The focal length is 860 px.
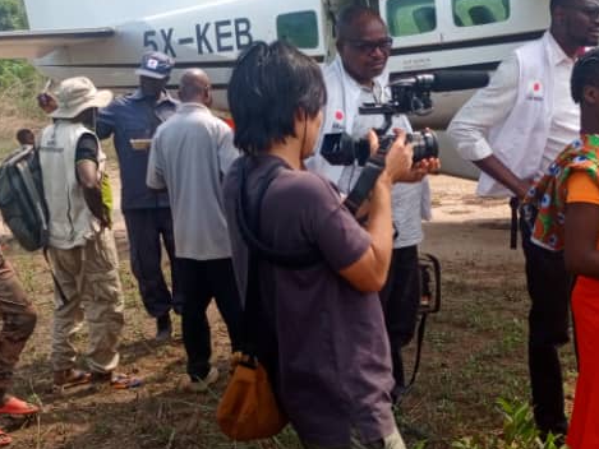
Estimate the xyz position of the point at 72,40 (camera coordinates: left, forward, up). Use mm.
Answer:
(2896, 11405, 2368)

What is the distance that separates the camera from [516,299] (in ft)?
20.8

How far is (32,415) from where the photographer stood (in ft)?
15.5

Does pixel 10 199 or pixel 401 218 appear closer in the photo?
pixel 401 218

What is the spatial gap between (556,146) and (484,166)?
38 cm

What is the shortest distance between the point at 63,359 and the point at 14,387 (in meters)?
0.42

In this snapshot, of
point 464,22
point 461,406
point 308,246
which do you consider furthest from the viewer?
point 464,22

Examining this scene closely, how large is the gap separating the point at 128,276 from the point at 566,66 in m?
5.12

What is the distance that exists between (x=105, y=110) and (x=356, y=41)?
8.17 feet

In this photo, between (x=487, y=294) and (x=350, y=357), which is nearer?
(x=350, y=357)

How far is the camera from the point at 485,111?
3.80 meters

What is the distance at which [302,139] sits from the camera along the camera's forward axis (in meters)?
2.30

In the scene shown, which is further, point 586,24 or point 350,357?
point 586,24

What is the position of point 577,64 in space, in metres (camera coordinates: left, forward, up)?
(-0.92, 2.78, 0.53)

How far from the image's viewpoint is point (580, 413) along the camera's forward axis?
2.71 m

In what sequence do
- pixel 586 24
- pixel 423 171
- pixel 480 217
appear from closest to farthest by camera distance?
pixel 423 171 → pixel 586 24 → pixel 480 217

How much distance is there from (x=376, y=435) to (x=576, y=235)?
2.95ft

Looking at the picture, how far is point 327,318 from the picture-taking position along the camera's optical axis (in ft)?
7.12

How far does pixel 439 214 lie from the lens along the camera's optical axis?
10344 mm

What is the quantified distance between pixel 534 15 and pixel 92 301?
4.83 m

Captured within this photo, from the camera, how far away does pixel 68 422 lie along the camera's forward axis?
464cm

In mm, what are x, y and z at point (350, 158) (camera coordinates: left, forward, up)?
(-147, 2452, 187)

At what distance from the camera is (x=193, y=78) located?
4.88 m
